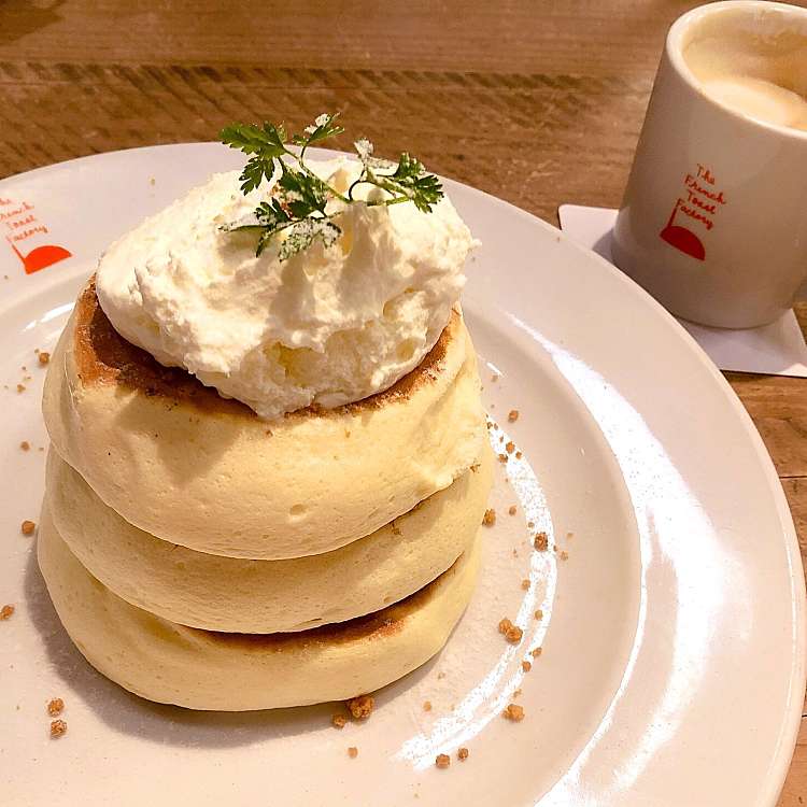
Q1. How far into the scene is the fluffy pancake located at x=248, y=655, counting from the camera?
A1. Approx. 12.5 in.

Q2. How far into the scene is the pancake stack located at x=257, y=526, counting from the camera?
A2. Approx. 11.4 in.

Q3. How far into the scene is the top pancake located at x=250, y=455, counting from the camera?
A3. Approx. 11.4 in.

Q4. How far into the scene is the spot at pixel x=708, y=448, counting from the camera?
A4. Approx. 15.0 in.

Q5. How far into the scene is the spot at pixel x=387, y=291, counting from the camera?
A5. Approx. 11.2 in.

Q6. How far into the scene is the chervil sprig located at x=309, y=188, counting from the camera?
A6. Approx. 10.9 in.

